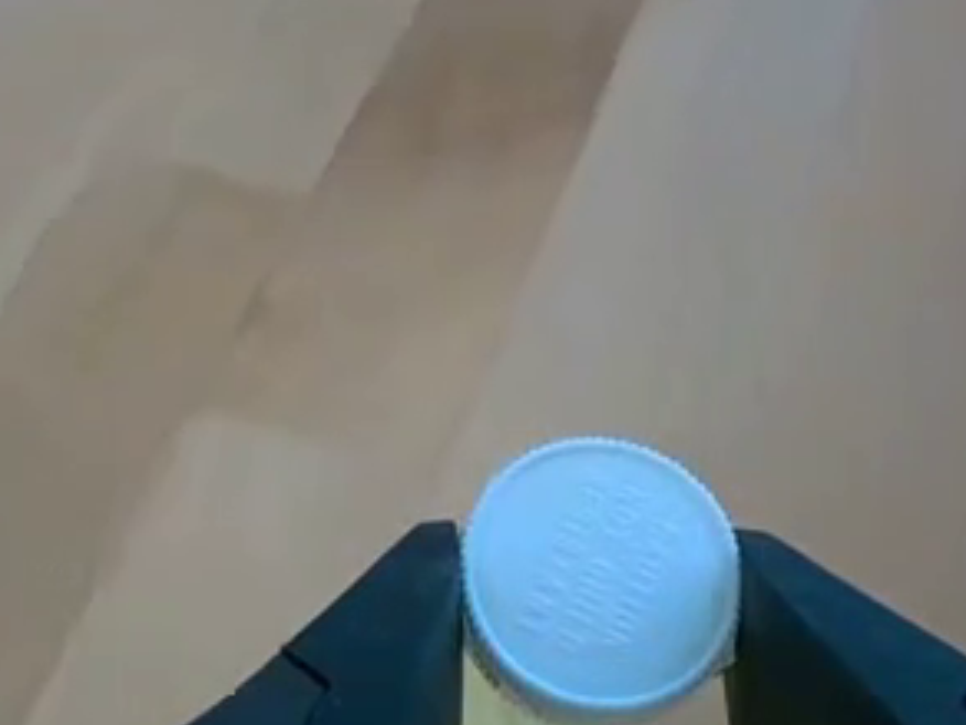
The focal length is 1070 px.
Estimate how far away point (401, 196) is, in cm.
21.5
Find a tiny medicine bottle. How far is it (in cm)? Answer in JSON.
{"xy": [600, 574], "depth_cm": 9.9}
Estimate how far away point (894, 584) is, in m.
0.17
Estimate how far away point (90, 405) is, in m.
0.20
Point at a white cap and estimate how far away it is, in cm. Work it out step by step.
Pixel: (494, 627)
Edge pixels: (592, 437), (611, 721)
Apparent size = sqrt((611 - 592)^2 + (721 - 437)^2) = 285 px
True size ≈ 2.7 cm
Depth = focal length * true size / apparent size = 1070 * 2.7 / 285 = 10.1 cm
